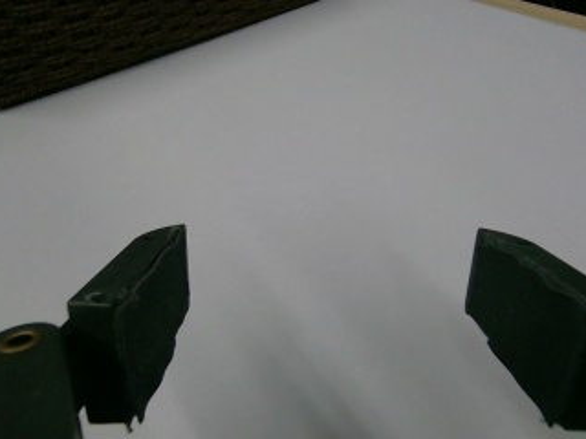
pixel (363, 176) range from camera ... 23.5 cm
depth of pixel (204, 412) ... 14.8 cm
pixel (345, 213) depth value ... 21.5 cm
